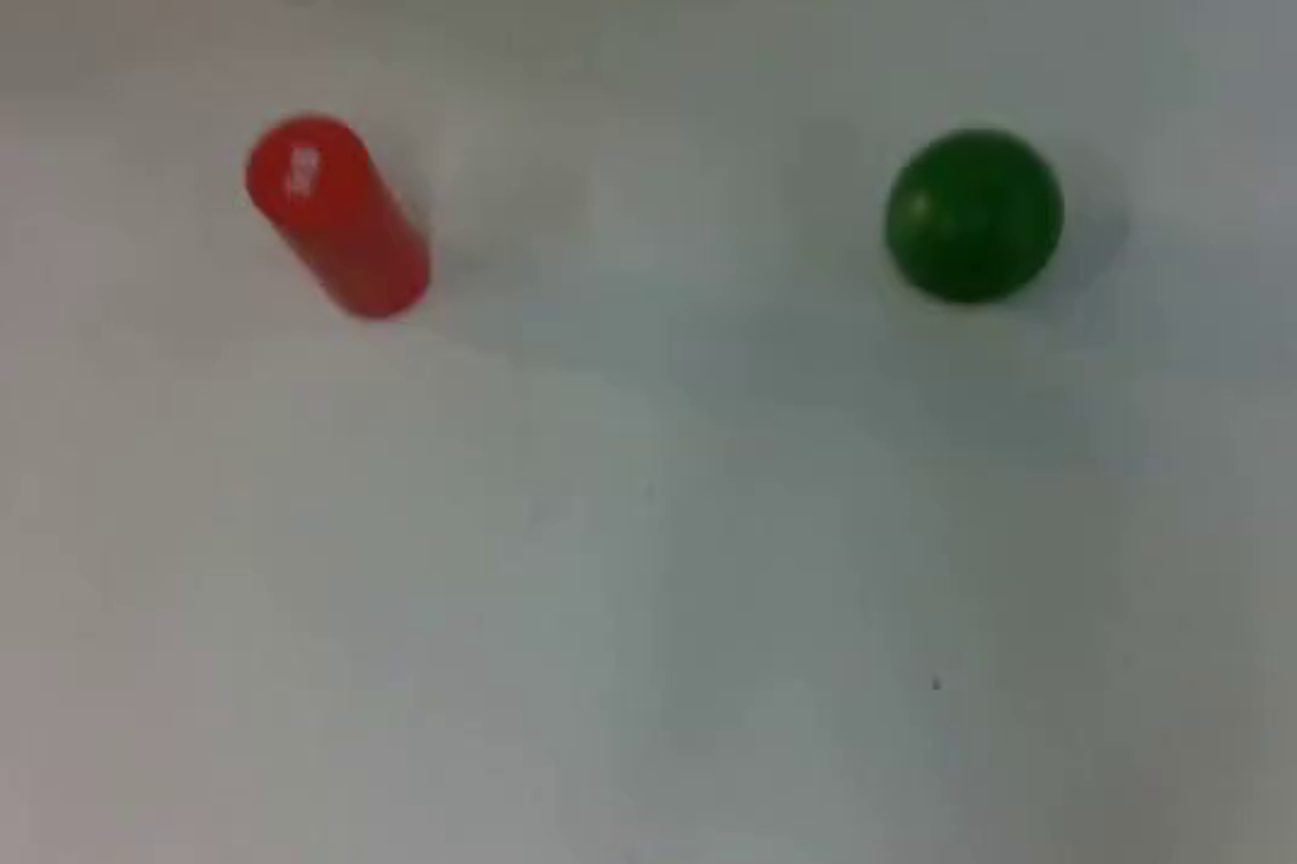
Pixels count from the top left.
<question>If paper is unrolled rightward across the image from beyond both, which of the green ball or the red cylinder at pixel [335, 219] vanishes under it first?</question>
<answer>The red cylinder</answer>
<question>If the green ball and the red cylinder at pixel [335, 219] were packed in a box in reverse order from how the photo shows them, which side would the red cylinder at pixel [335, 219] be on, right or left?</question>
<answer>Right</answer>
